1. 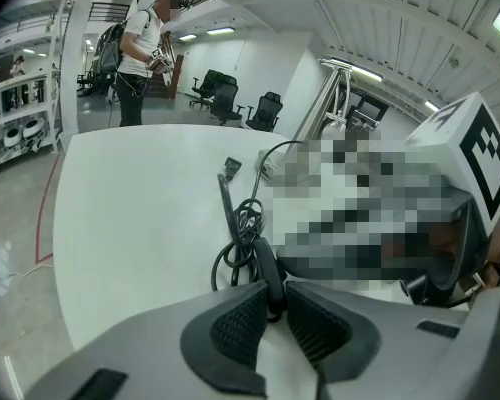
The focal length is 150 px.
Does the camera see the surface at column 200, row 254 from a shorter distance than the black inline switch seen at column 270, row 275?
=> No
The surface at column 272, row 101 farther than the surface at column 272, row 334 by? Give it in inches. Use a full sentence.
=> Subtracting the depth of the surface at column 272, row 334 from that of the surface at column 272, row 101 gives 101.0 inches.
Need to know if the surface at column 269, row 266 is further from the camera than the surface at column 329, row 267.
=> Yes
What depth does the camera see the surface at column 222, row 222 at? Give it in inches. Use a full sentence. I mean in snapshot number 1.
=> The surface at column 222, row 222 lies at roughly 6.8 inches from the camera.
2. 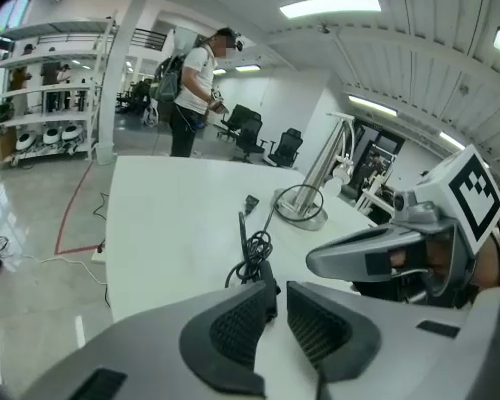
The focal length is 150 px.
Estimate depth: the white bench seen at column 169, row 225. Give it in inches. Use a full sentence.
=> The distance from the camera to the white bench seen at column 169, row 225 comes out to 8.3 inches.
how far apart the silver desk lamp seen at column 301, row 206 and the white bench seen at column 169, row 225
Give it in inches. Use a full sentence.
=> The silver desk lamp seen at column 301, row 206 and the white bench seen at column 169, row 225 sit about 10.5 inches from each other.
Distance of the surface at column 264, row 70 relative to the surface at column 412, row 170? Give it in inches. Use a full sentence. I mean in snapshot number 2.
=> A string stretched from the surface at column 412, row 170 to the surface at column 264, row 70 would measure 199.8 inches.
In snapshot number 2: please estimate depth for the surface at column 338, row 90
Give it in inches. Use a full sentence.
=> The distance from the camera to the surface at column 338, row 90 comes out to 111.2 inches.
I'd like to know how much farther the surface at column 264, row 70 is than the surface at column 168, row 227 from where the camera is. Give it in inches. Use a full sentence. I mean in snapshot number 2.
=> The depth of the surface at column 264, row 70 exceeds that of the surface at column 168, row 227 by 133.8 inches.
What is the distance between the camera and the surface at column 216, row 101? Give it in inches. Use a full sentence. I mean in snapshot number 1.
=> Relative to the camera, the surface at column 216, row 101 sits at a depth of 106.3 inches.
